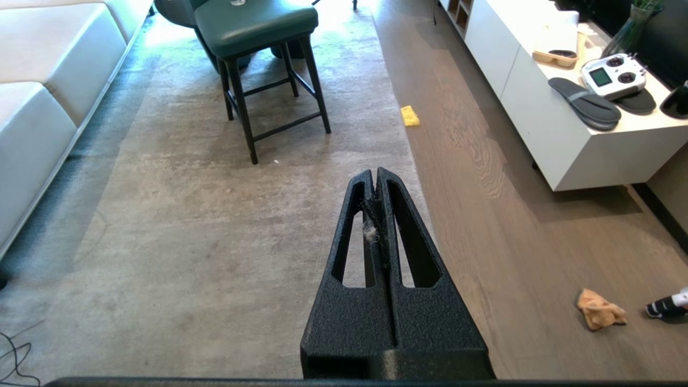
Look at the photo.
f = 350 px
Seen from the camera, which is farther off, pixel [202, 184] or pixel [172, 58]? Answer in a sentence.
Pixel [172, 58] sits farther back.
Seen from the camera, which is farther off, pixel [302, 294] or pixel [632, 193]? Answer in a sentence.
Pixel [632, 193] sits farther back.
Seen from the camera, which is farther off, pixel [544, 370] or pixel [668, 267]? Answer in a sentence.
Pixel [668, 267] sits farther back.
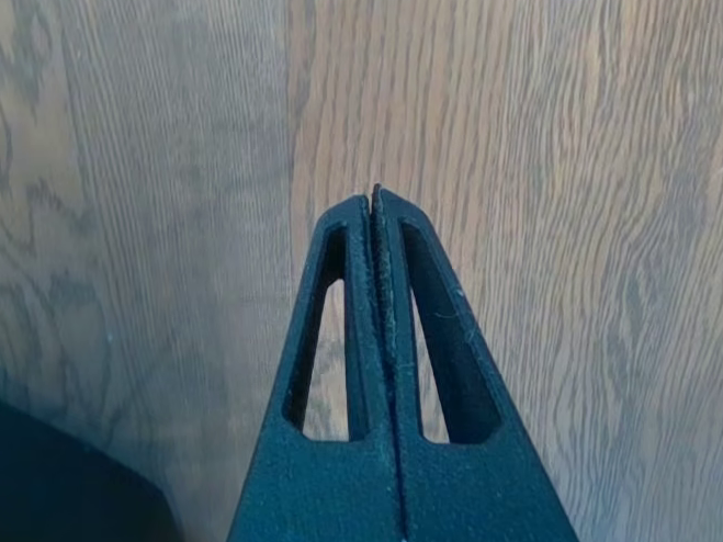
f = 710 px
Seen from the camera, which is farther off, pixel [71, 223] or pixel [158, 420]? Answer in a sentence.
Pixel [158, 420] sits farther back.
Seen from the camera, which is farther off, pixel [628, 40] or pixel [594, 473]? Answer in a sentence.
Pixel [594, 473] sits farther back.
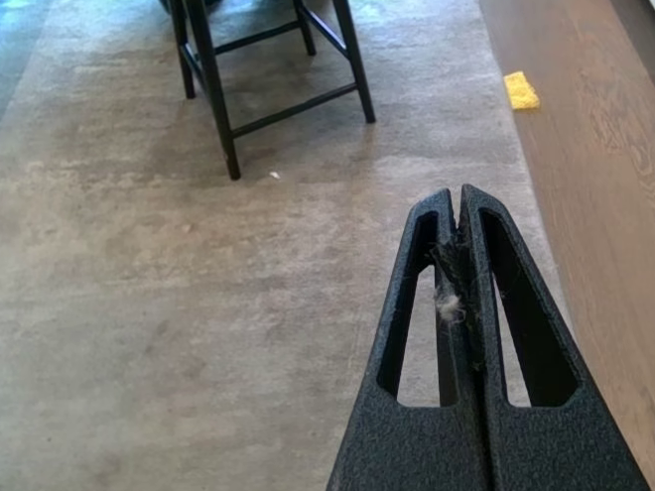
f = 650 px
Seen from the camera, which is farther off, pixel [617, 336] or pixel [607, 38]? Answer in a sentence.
Pixel [607, 38] sits farther back.
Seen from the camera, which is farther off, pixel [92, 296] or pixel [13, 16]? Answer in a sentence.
Pixel [13, 16] sits farther back.
